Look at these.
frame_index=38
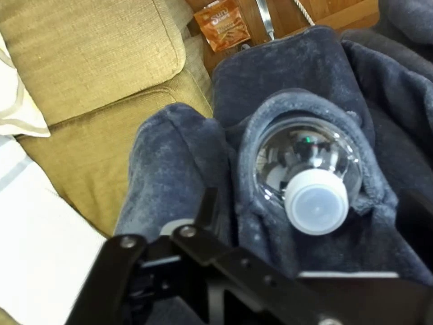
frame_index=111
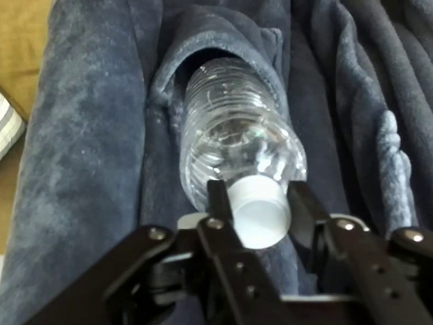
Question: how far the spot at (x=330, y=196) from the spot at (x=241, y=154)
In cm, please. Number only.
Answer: 14.2

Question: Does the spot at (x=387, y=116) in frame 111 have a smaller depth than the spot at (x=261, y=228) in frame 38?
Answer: Nope

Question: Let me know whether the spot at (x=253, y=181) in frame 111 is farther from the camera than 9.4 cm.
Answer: Yep

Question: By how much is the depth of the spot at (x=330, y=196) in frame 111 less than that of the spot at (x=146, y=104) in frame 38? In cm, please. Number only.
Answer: 46.4

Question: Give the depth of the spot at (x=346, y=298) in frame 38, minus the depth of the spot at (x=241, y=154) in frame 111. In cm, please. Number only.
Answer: -10.6

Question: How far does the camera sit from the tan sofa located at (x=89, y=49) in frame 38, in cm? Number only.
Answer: 70.0

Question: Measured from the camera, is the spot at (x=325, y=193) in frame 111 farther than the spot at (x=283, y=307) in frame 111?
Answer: Yep

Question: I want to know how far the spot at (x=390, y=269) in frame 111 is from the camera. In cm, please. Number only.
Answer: 10.1

